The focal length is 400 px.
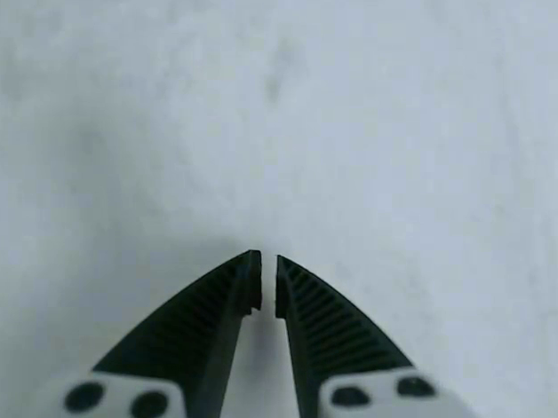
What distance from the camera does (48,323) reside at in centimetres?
15.5

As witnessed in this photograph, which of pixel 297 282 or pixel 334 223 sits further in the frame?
pixel 334 223

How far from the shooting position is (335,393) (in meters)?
0.076

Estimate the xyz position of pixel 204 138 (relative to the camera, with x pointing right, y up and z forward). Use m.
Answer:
(-0.029, 0.027, 0.156)

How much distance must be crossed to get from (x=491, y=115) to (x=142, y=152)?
0.432ft

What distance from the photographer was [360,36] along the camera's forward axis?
0.153 meters

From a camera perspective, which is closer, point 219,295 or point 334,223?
point 219,295

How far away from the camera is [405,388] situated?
77 mm

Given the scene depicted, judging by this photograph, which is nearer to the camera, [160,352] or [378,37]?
[160,352]

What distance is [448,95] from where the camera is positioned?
0.148m

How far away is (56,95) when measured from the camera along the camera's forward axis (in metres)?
0.161

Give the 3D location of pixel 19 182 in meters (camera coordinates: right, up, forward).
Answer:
(-0.102, 0.010, 0.160)

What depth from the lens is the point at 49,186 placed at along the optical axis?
15.8 cm

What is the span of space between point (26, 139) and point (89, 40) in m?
0.047

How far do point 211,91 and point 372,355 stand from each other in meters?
0.115

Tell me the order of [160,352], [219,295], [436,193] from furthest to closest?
[436,193] > [219,295] > [160,352]

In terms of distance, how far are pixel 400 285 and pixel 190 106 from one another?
10.4 centimetres

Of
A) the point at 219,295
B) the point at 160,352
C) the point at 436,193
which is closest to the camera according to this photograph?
the point at 160,352

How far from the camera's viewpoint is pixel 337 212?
0.149 metres

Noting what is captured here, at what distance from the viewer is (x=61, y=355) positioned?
156 mm

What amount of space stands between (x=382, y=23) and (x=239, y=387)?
147mm

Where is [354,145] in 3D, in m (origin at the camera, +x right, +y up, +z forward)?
(0.028, 0.024, 0.151)

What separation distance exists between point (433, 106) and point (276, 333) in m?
0.103
